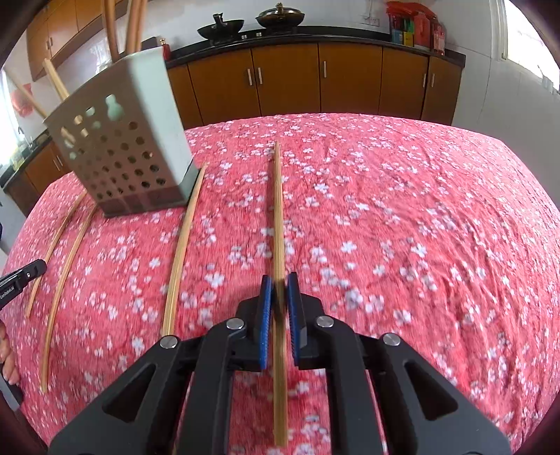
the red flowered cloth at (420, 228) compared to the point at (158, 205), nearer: The red flowered cloth at (420, 228)
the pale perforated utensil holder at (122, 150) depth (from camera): 0.14 metres
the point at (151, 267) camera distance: 0.15 metres
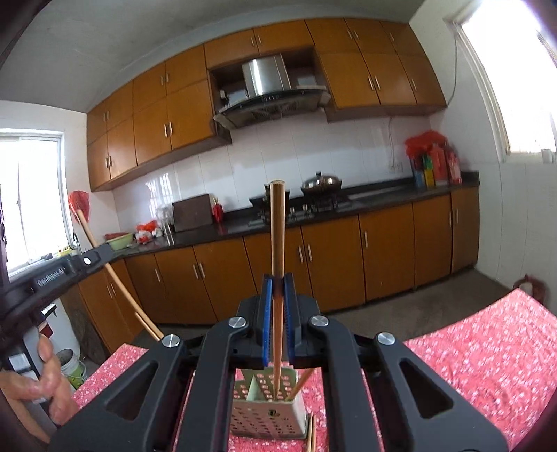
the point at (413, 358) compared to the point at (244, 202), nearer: The point at (413, 358)
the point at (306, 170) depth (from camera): 1.84 metres
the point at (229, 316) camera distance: 1.54 metres
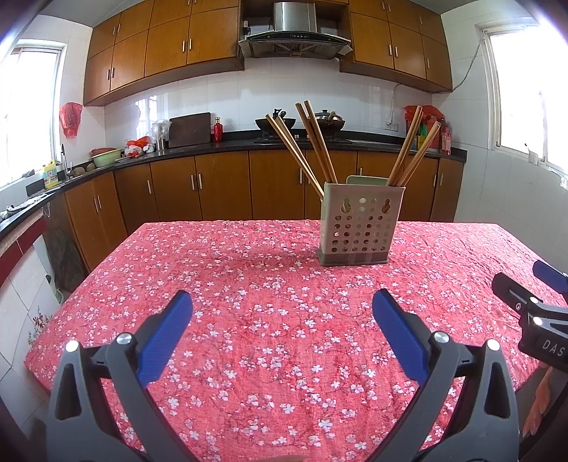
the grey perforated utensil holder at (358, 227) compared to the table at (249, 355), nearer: The table
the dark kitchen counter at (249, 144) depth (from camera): 1.44 metres
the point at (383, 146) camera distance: 1.53 metres
